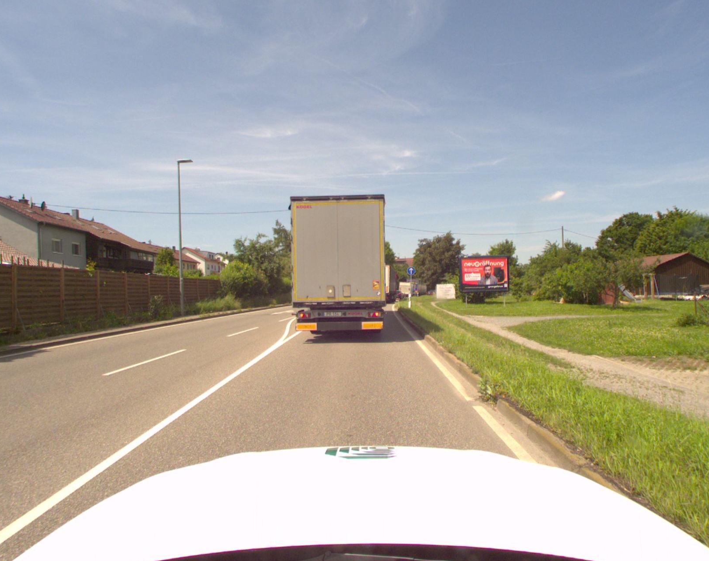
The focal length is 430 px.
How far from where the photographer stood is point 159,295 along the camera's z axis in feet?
64.1

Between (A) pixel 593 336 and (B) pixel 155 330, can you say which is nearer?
(A) pixel 593 336

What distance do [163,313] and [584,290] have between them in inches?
1091

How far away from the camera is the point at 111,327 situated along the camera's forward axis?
16.0 m

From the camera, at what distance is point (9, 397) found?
20.2ft

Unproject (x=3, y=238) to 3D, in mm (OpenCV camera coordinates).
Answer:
(-30222, -3563, 36586)

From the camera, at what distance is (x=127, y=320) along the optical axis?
17.1m

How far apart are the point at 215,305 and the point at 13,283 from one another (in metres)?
13.7

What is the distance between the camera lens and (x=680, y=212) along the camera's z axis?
5775 centimetres

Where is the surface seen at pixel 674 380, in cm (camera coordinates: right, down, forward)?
(631, 194, 838)

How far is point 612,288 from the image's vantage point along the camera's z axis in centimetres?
3040

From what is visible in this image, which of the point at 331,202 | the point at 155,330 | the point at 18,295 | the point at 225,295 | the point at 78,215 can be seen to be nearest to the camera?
the point at 331,202

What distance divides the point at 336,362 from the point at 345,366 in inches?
22.5

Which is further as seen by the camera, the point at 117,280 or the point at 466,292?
the point at 466,292

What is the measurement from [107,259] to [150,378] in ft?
146

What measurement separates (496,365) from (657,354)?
704 centimetres

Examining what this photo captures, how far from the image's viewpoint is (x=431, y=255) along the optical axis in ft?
186

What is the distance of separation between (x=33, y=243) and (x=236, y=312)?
2424 cm

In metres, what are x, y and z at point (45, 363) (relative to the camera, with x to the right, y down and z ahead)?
(-6.51, 1.73, 8.93)

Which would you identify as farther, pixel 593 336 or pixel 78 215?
pixel 78 215

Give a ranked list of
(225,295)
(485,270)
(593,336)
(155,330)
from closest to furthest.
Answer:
(593,336), (155,330), (225,295), (485,270)

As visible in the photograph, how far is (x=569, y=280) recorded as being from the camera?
1320 inches

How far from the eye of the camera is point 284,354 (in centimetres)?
978
